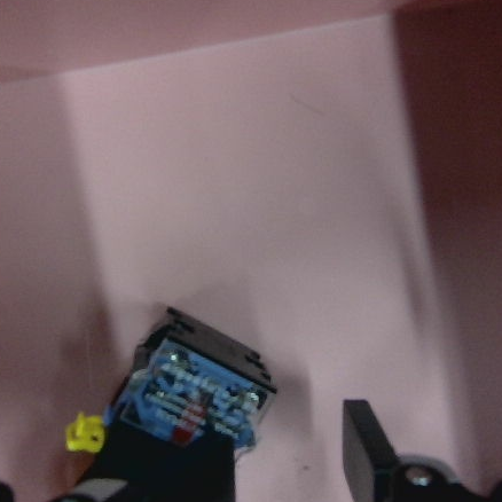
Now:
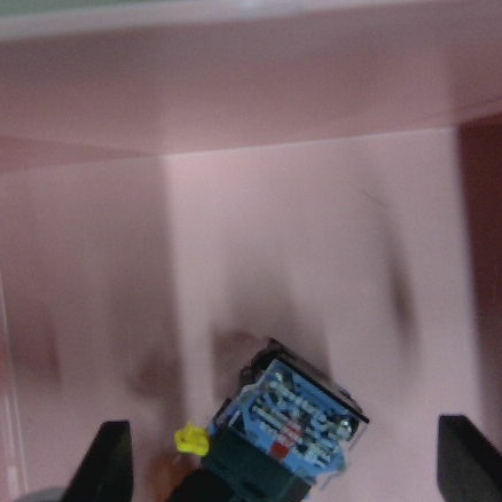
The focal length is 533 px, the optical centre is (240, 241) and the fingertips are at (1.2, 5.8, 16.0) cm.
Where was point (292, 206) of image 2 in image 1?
[215, 126]
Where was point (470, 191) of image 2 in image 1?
[411, 88]
